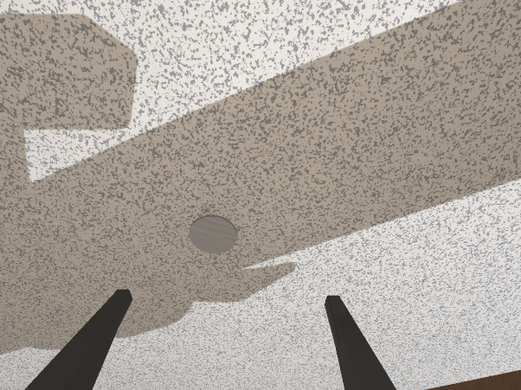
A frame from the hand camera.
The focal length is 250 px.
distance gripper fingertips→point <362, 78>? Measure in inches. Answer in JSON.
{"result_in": 4.2}
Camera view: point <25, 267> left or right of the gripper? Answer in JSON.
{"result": "left"}
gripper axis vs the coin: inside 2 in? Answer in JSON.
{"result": true}
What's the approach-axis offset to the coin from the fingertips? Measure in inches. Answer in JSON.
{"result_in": 1.0}
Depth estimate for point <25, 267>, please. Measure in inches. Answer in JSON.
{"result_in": 5.7}
